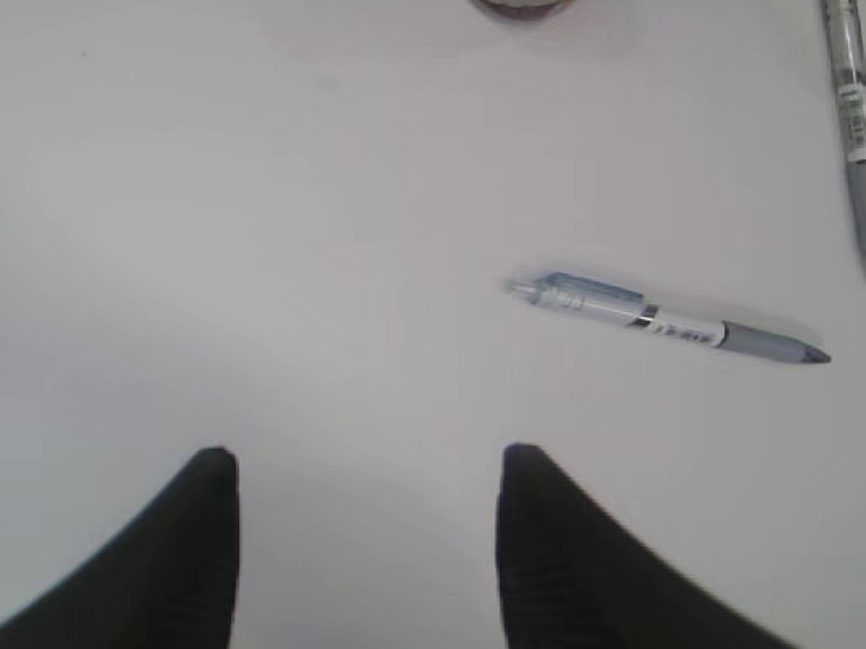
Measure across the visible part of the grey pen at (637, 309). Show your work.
Physical size ≈ 14.0 cm
Edges: (510, 279), (828, 355)
Size in the image = √((828 - 510)² + (355 - 279)²) = 327 px
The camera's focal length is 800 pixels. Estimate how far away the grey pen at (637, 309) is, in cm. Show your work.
Distance = focal length × physical size / size in the image = 800 × 14.0 / 327 = 34.3 cm
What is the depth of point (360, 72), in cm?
30.2
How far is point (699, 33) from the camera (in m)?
0.33
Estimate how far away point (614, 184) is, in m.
0.32
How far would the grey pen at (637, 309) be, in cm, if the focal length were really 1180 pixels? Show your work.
Distance = focal length × physical size / size in the image = 1180 × 14.0 / 327 = 50.5 cm
